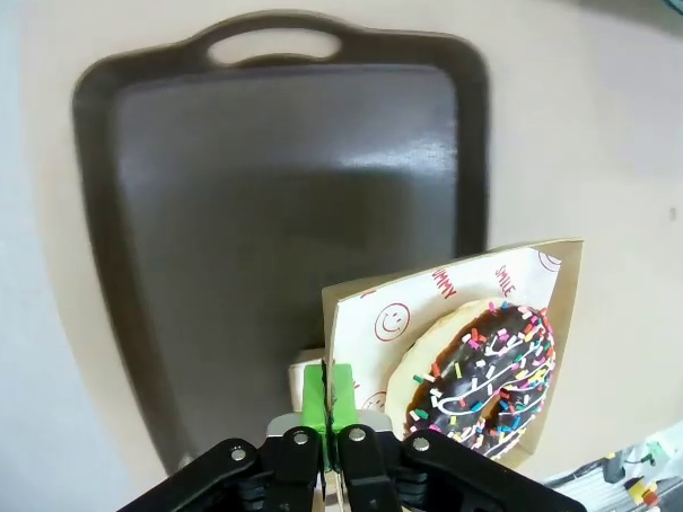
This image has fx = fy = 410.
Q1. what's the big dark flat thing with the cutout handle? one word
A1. Tray

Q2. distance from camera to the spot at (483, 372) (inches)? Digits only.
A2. 6.0

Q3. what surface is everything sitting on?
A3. Plain off-white tabletop

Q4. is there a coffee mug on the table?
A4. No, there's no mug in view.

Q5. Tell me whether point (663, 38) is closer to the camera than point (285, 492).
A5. no

